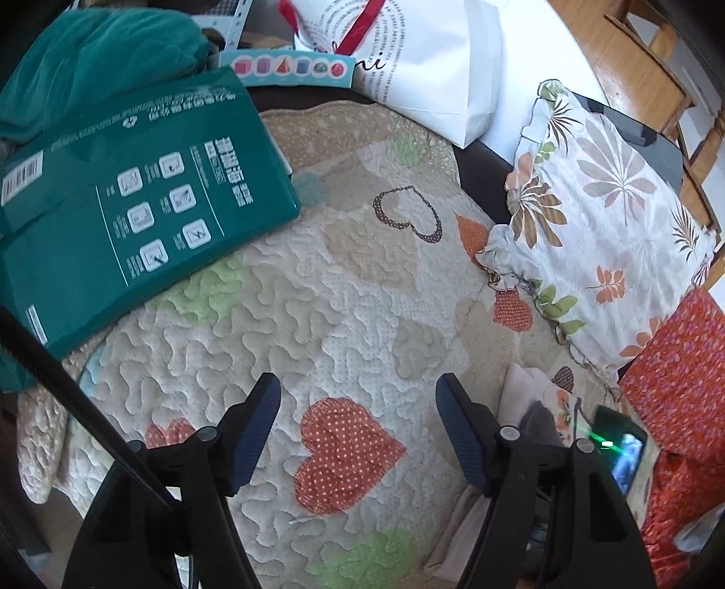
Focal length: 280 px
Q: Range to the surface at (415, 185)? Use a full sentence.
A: The distance between the lens and the surface at (415, 185) is 418mm.
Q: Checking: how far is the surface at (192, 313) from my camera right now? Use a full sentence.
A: Relative to the camera, the surface at (192, 313) sits at a depth of 190mm.
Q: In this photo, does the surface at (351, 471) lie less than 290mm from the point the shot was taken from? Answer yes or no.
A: yes
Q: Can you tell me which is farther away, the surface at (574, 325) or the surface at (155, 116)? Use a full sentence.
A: Between the surface at (574, 325) and the surface at (155, 116), the object deeper in the scene is the surface at (574, 325).
